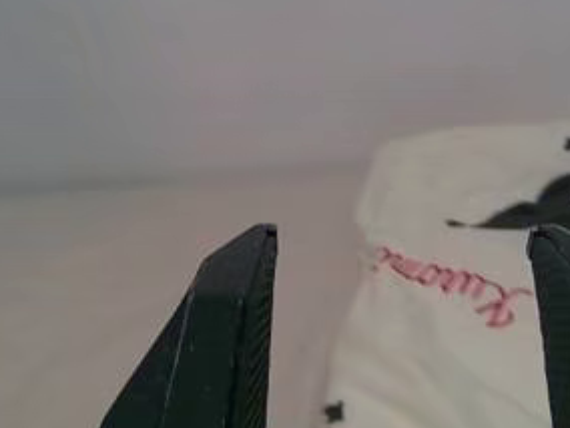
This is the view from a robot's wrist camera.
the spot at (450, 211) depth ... 77 cm
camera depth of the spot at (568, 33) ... 86 cm
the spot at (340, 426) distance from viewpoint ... 58 cm
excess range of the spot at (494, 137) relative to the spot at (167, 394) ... 76 cm
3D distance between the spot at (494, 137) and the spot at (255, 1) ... 31 cm
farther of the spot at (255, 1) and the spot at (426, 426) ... The spot at (255, 1)
